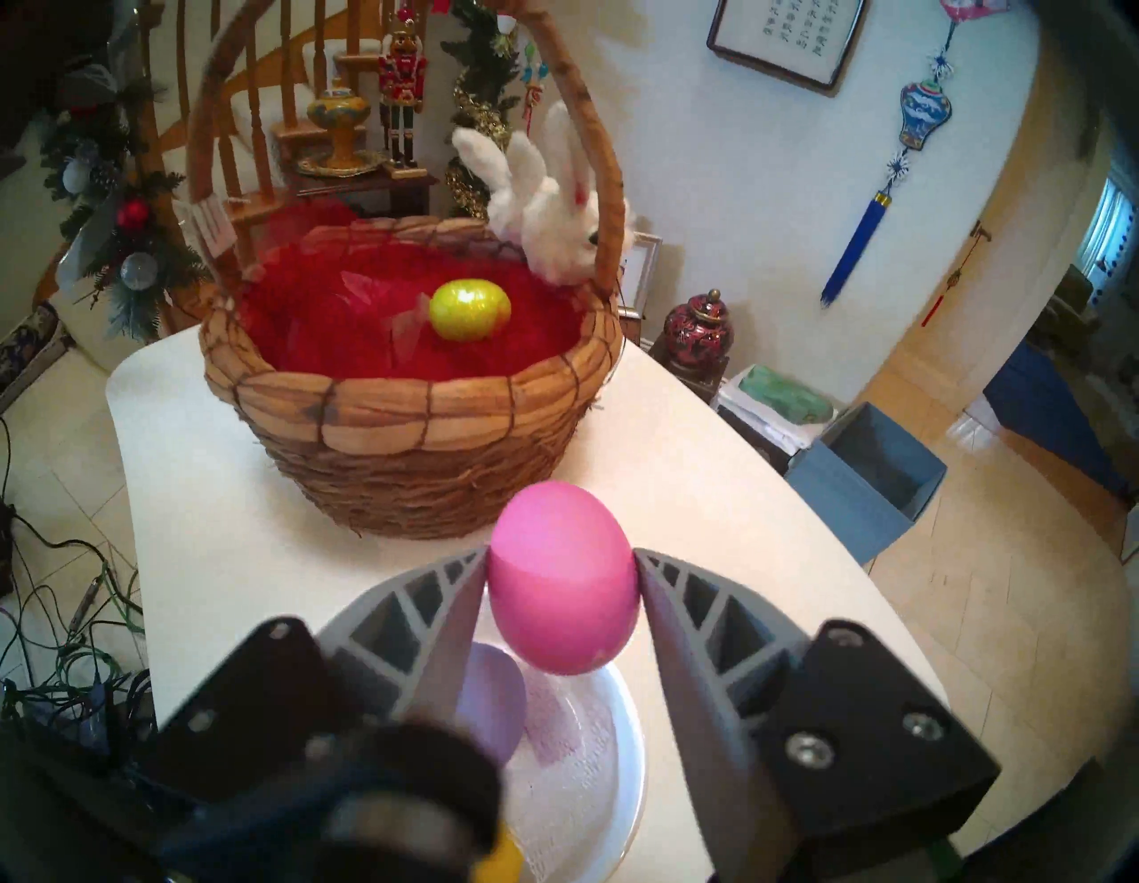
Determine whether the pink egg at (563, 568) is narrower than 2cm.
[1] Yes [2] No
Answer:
2
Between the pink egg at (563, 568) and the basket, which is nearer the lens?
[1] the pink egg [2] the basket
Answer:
1
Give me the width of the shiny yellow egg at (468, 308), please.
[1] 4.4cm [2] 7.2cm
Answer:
1
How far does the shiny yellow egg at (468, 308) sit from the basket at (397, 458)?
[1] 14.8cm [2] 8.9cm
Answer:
2
